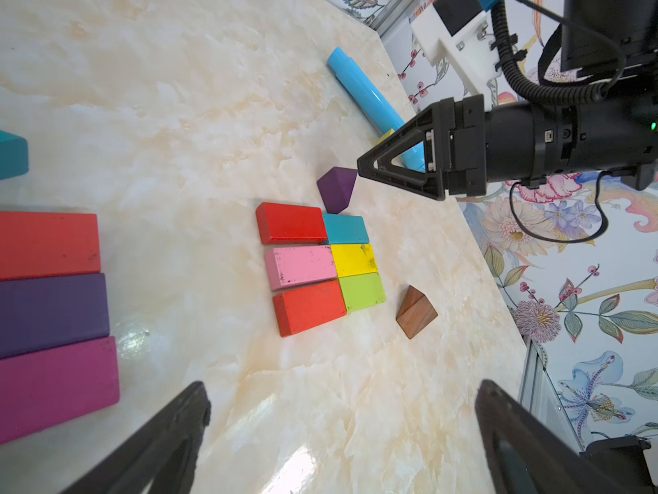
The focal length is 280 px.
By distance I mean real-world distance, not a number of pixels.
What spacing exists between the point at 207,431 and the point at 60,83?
21.1 centimetres

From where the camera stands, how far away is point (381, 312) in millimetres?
293

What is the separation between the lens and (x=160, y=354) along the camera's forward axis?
0.16 metres

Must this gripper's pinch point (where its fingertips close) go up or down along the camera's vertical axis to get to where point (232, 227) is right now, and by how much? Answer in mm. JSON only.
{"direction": "up", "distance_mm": 62}

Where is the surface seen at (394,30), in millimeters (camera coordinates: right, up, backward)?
(152, 468, -621)

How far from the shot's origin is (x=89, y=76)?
0.18m

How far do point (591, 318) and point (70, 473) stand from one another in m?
0.73

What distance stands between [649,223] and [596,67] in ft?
1.52

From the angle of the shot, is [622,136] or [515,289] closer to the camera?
[622,136]

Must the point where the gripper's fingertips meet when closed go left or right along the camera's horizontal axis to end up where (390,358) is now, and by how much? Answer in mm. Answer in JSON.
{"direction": "right", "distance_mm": 58}

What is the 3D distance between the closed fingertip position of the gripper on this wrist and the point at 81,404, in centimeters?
11.5

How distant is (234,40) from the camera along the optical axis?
28.6 centimetres

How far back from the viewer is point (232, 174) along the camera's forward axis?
231 mm

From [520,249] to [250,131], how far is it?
0.57 m

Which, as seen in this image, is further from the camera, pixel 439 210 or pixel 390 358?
pixel 439 210

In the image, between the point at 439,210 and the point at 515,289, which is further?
the point at 515,289

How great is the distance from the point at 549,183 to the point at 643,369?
360 millimetres

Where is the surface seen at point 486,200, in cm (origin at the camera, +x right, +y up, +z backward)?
(34.3, 9.5, -58.0)

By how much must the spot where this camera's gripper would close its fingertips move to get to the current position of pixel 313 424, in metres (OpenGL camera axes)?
(-0.016, -0.072, -0.108)

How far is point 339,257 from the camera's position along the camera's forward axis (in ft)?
0.84

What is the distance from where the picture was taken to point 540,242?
0.54 metres

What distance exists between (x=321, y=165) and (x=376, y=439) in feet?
0.83

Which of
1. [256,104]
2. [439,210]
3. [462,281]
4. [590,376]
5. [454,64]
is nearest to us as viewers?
[454,64]

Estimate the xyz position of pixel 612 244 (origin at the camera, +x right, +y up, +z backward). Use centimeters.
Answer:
(50.8, 0.4, -46.8)

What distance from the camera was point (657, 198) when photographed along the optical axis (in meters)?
0.42

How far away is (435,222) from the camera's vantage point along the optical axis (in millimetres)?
459

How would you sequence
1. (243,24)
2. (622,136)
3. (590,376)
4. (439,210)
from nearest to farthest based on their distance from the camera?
(622,136) → (243,24) → (439,210) → (590,376)
